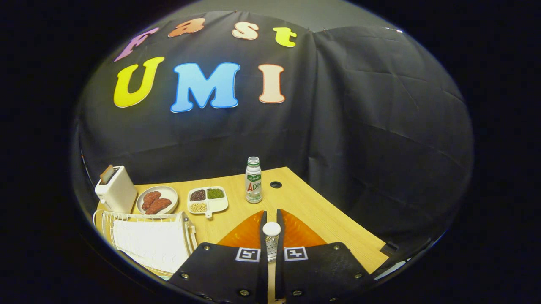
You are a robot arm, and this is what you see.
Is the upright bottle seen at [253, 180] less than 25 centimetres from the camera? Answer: no
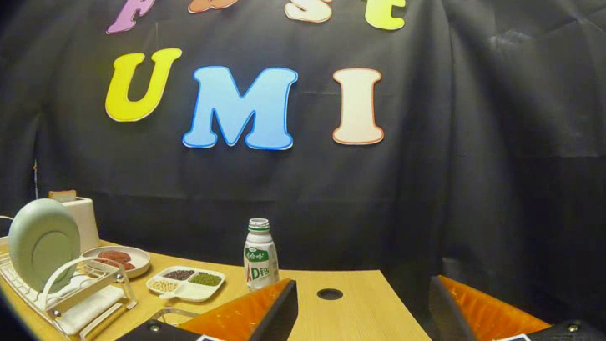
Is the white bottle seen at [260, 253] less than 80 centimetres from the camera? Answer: yes
